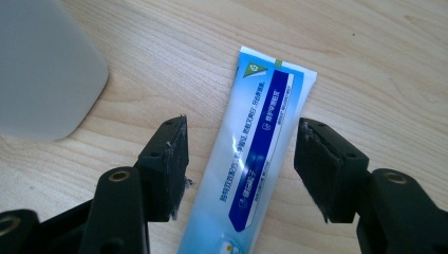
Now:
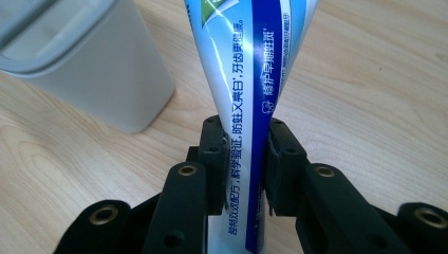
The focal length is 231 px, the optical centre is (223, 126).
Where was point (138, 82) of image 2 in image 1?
[43, 67]
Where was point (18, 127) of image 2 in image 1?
out of view
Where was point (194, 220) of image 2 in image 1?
on the gripper
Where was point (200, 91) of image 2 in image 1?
[145, 74]
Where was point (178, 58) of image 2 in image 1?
[109, 32]
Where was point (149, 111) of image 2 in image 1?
[74, 108]
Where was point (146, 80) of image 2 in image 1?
[57, 64]
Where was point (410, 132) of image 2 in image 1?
[389, 104]
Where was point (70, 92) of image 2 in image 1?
out of view
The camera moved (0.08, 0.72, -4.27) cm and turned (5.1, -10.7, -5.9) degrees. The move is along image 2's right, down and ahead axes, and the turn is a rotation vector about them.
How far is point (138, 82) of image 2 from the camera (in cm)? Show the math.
In image 1: (43, 67)
Lens distortion: small
With the camera's turn undone = (43, 67) rotated by (-5.1, 10.7, 5.9) degrees = (112, 80)
Shift in x = 112 - 138 = -26 px
Pixels from centre = 112 - 223 = -111 px
Depth = (focal length · move right - pixels from centre · move ahead) / shift = (231 · 0.08 - (-111) · (-4.27)) / (-26) = (18.48 - 473.97) / (-26) = -455.49 / (-26) = 17.5 cm
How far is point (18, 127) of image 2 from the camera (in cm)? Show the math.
In image 1: out of view, so can't triangulate
Depth by eye ≈ 22.6 cm
